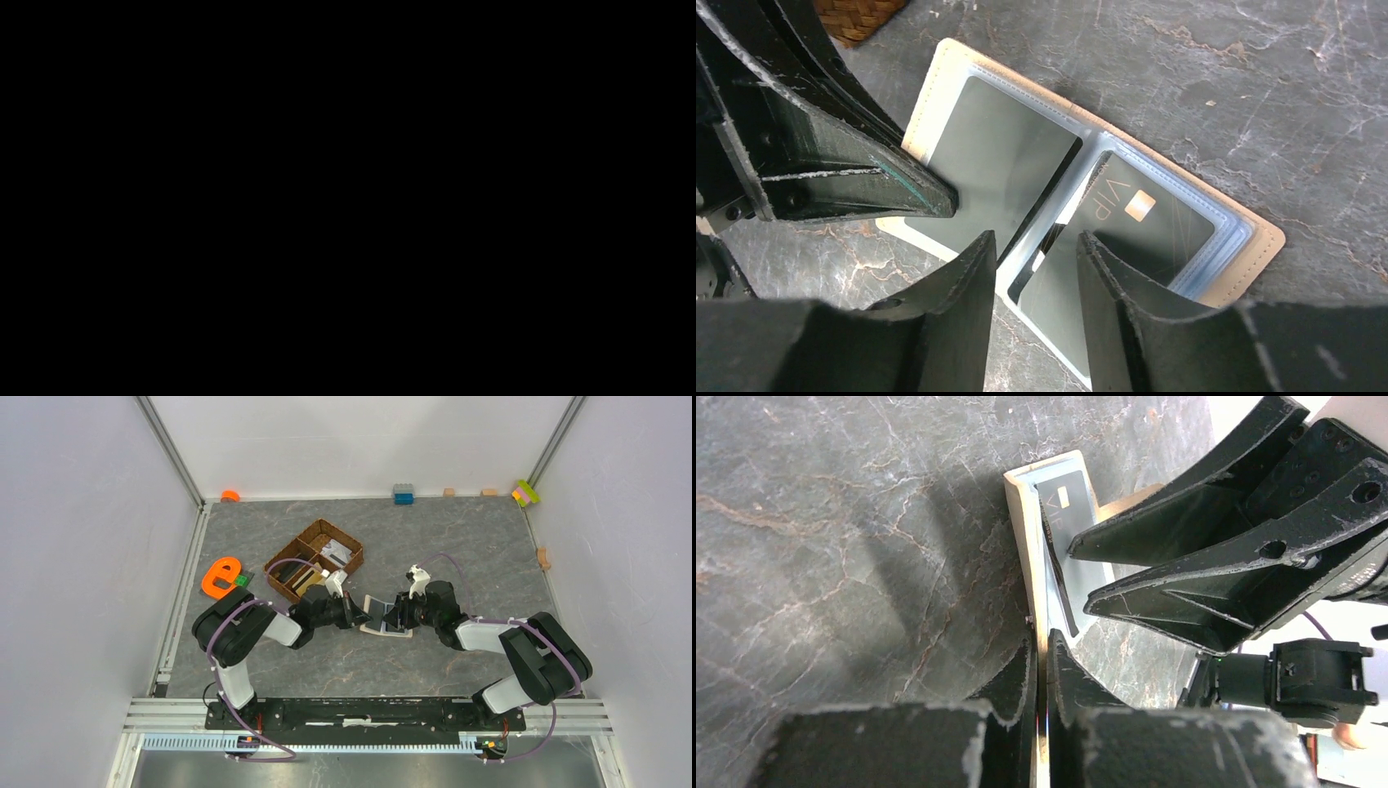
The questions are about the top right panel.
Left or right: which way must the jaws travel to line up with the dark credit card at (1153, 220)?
right
